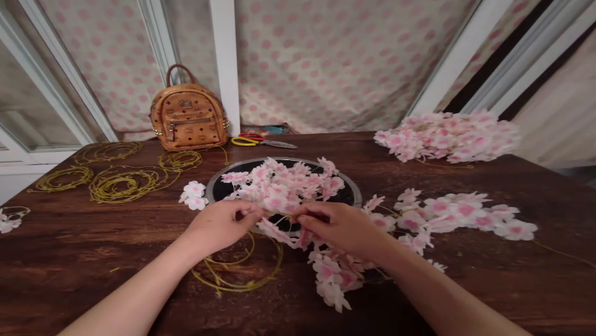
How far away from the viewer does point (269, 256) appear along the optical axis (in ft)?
0.994

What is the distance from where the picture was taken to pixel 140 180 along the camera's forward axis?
1.384 feet

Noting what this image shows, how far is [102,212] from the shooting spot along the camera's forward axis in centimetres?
31.6

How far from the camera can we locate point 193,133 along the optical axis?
54.0cm

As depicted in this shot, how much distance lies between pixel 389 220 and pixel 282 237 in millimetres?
181

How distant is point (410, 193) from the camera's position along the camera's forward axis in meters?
0.464

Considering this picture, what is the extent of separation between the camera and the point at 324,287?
0.796 ft

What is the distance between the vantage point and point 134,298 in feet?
0.497

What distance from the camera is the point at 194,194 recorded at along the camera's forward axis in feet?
1.182

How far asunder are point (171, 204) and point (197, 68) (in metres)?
0.542

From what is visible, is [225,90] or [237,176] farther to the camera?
[225,90]

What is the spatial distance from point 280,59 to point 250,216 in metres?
0.643

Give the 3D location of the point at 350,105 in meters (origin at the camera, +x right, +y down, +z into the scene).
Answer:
(0.158, -0.275, 0.866)

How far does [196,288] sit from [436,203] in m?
0.414

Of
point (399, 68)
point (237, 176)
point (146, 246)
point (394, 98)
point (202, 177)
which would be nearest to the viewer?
point (146, 246)

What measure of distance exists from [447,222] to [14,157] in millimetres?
1255

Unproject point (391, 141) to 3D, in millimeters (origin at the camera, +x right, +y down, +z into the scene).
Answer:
(208, -77, 620)

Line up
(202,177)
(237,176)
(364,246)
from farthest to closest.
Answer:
(202,177)
(237,176)
(364,246)

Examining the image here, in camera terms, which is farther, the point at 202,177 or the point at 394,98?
the point at 394,98

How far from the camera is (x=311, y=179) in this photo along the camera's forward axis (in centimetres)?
41.9

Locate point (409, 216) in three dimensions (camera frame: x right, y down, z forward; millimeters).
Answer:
(167, 106, 395)

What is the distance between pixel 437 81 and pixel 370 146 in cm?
32.9

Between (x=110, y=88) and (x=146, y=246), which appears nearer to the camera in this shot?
(x=146, y=246)
